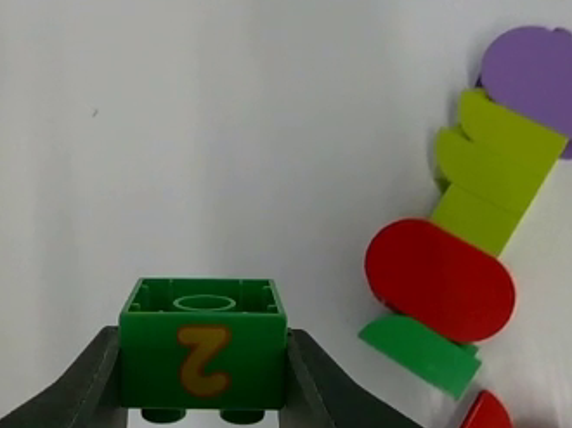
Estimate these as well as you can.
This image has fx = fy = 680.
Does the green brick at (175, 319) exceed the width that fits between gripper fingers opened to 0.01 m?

yes

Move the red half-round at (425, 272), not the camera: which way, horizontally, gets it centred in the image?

left

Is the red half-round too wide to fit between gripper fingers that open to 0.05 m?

no

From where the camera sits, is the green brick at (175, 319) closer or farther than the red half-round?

closer

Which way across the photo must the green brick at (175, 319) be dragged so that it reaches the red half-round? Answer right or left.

right

